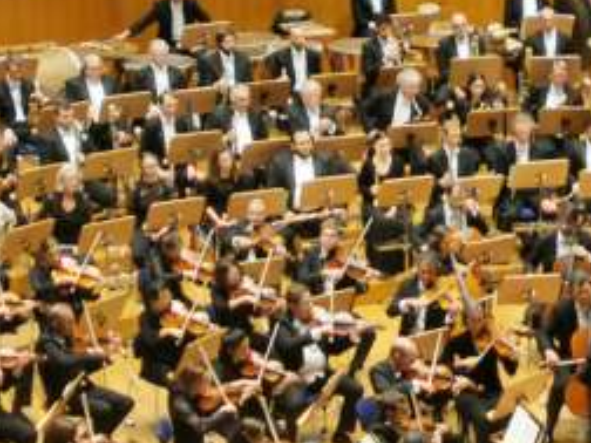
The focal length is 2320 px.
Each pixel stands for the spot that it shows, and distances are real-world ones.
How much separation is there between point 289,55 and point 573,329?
6.11 metres

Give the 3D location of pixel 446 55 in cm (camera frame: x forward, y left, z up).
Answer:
(2186, -143, 157)

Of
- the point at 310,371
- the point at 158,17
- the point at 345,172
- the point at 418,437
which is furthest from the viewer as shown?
the point at 158,17

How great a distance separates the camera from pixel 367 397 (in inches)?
665

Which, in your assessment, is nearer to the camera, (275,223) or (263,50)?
(275,223)

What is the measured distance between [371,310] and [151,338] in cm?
379

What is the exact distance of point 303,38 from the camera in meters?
21.8

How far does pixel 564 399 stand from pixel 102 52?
710 centimetres

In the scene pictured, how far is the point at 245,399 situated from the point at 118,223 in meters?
2.82

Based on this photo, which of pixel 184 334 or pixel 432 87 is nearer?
pixel 184 334

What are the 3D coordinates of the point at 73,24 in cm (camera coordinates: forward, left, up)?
(2383, 227, 202)

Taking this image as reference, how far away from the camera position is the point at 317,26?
2291cm

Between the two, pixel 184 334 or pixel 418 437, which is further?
pixel 184 334

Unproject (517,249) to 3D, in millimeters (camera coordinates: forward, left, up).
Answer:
(18952, -1815, -231)

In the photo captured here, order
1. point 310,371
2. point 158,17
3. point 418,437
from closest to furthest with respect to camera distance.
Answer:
point 418,437 < point 310,371 < point 158,17

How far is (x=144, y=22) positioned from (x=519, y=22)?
3.74 m

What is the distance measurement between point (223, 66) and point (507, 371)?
5.95 m

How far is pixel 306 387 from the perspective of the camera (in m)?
15.9

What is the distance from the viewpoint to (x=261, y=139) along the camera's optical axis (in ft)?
65.8

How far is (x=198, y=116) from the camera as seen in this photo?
20225 millimetres

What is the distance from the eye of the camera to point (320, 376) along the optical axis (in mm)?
16054

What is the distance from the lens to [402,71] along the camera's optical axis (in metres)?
20.7

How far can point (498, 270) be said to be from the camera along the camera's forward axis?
18417 mm
